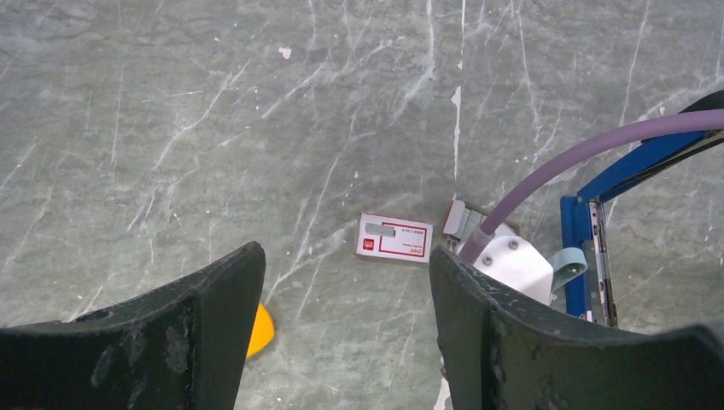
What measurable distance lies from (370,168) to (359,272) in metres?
0.099

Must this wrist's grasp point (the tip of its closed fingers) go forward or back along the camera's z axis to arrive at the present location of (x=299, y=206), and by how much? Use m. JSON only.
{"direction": "forward", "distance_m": 0.190}

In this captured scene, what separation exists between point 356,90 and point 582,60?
0.894ft

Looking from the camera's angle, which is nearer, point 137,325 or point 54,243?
point 137,325

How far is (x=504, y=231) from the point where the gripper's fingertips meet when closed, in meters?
0.131

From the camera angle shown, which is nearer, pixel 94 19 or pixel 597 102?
pixel 94 19

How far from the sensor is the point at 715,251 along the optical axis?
0.426m

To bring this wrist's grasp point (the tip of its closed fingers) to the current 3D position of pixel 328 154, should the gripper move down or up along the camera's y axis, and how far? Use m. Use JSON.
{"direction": "up", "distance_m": 0.068}

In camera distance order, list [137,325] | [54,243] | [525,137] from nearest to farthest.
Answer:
1. [137,325]
2. [54,243]
3. [525,137]

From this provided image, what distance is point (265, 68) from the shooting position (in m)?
0.348

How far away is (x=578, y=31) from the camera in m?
0.424

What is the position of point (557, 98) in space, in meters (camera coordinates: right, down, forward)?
(0.220, -0.121, 0.408)

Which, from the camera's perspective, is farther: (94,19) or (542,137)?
(542,137)

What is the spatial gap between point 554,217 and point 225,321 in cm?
37.5

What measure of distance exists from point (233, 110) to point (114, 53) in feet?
0.370

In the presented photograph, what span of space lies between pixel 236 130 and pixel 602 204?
0.363 meters

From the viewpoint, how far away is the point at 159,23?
333 millimetres

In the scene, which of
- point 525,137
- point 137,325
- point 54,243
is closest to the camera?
point 137,325

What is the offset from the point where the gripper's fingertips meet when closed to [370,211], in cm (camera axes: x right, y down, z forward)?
(1.5, -1.4, 20.2)

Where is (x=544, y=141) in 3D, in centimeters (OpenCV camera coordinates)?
(19.9, -7.2, 39.8)

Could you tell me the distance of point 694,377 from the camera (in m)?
0.035

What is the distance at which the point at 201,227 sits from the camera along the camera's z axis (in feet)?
1.053

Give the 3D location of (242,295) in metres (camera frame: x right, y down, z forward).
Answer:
(-0.039, 0.029, 0.122)

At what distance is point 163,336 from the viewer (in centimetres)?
7.4

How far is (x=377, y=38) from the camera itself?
37.4cm

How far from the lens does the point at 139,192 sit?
12.37 inches

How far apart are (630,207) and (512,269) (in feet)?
0.967
